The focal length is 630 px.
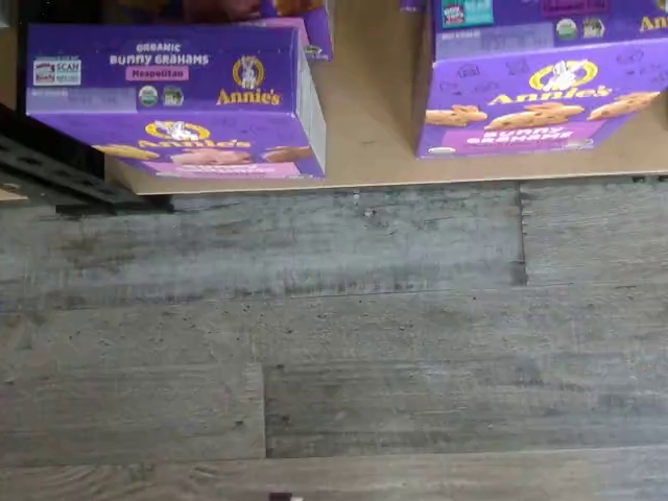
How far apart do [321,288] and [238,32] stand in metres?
0.297

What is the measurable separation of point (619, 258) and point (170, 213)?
0.409m

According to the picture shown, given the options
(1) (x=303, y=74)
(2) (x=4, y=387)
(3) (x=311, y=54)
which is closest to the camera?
(1) (x=303, y=74)

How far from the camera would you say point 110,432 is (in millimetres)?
579

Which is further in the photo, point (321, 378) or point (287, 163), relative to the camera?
point (321, 378)

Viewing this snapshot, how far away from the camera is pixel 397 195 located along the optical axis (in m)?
0.578

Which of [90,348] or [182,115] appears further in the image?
[90,348]

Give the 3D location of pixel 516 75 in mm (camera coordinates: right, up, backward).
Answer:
(90, 97, -330)

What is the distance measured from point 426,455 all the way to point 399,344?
9.9 centimetres

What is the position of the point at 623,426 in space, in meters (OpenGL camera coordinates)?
(0.241, -0.141, -0.545)

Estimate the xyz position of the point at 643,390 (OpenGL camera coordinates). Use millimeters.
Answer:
(259, -111, -546)

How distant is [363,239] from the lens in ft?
1.891

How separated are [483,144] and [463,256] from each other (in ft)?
0.435

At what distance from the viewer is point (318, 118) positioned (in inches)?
17.63

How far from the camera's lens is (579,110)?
0.389m

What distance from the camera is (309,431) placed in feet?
1.853

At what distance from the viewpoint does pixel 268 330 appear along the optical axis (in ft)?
1.888

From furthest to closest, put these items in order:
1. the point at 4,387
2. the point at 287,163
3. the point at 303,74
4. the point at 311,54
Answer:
the point at 4,387 > the point at 311,54 > the point at 287,163 > the point at 303,74

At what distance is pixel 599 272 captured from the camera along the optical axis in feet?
1.830

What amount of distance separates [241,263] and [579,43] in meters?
0.363

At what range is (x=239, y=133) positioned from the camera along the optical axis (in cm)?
35.0

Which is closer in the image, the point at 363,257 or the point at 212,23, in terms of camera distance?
the point at 212,23

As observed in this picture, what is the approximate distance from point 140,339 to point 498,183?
35.8 centimetres
